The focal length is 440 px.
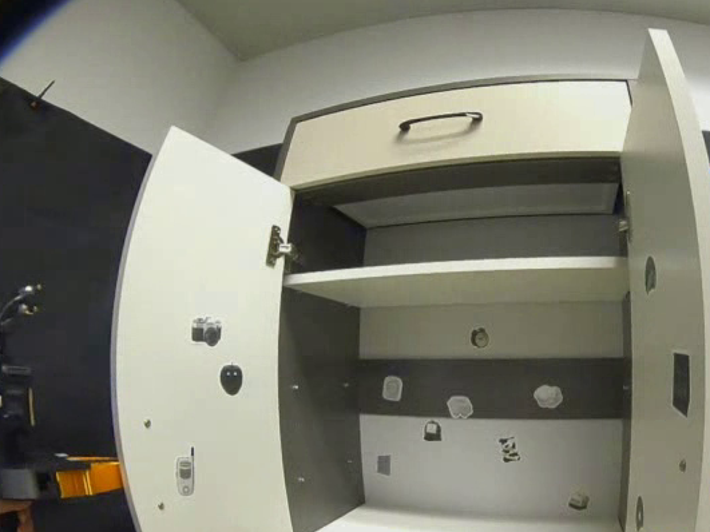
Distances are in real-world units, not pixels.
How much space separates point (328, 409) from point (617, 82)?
0.667 meters

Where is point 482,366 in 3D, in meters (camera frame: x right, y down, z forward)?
(0.203, 0.185, 0.651)

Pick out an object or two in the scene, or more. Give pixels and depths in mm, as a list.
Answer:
- closed drawer [461, 124]: 497 mm

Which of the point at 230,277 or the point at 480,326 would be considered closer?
the point at 230,277

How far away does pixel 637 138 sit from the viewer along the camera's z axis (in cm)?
29.2

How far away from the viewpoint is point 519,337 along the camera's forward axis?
638 millimetres

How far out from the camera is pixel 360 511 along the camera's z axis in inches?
24.58

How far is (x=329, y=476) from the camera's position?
1.965 ft

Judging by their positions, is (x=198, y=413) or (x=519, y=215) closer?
(x=198, y=413)

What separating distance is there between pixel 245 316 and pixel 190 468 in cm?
20.4

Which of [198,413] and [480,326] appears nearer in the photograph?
[198,413]

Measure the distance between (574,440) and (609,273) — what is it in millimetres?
340

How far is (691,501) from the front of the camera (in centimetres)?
12.2

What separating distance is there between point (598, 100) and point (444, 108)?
191 mm

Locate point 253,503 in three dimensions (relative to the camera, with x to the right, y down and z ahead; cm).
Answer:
(-14.8, 29.9, 43.6)

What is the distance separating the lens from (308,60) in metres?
1.479

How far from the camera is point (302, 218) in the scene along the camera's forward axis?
0.619 metres

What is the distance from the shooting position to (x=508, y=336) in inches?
25.47
